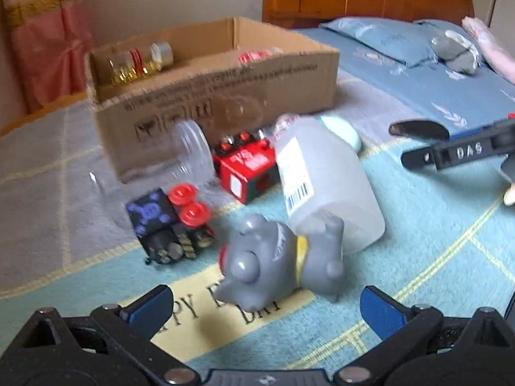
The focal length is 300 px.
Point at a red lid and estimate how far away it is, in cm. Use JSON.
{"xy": [195, 214], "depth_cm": 18.2}
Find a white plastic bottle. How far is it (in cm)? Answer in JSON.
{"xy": [324, 178], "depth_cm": 16.7}
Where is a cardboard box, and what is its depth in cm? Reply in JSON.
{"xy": [213, 84], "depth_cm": 22.5}
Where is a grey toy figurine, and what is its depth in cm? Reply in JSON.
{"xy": [266, 262], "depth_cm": 15.1}
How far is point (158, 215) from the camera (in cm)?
18.1
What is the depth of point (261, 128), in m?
0.289
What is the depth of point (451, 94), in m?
0.703
